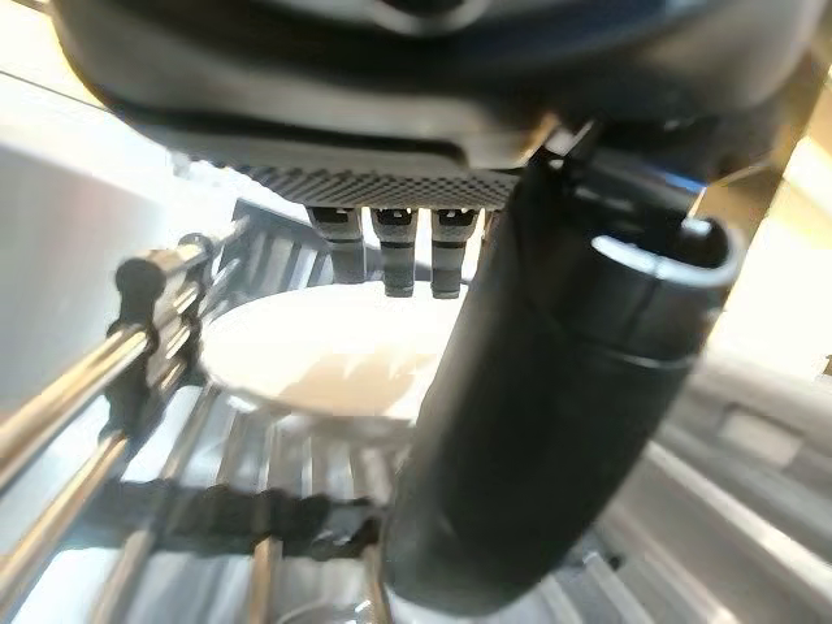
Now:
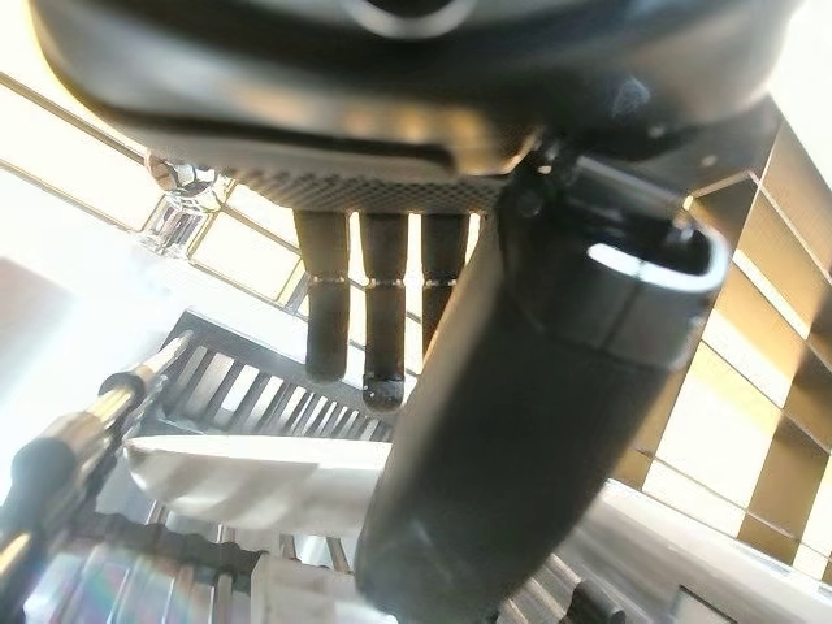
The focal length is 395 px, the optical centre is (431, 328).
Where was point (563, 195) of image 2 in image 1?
on the gripper
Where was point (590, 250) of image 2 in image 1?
moved
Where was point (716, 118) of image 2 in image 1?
on the gripper
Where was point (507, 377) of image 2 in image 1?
on the gripper
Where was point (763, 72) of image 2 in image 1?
on the gripper
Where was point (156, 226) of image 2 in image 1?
hidden
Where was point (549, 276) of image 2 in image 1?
on the gripper
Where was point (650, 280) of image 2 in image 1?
moved
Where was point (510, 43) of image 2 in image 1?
on the gripper
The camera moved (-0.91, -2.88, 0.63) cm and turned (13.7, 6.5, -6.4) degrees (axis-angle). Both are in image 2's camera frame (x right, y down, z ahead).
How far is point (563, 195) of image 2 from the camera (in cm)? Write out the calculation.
In image 1: it moves with the camera, so can't triangulate
Estimated depth: about 5.3 cm
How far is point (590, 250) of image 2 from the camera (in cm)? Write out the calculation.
In image 1: it moved, so can't triangulate
Estimated depth: about 5.2 cm
